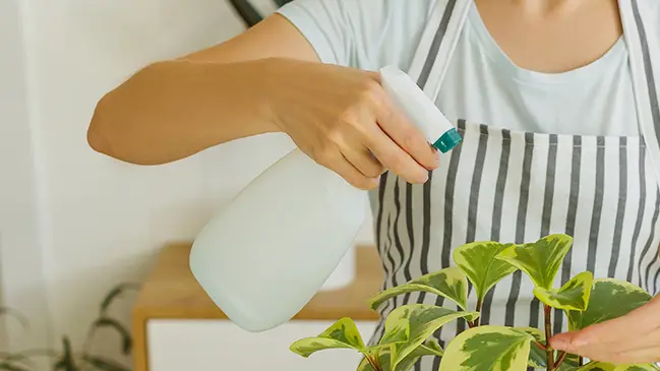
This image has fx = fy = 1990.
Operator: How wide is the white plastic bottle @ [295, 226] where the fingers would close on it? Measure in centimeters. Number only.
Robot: 10.3
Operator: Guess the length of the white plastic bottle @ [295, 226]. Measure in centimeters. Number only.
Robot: 25.6
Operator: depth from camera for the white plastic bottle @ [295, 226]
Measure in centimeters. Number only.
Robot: 171.9
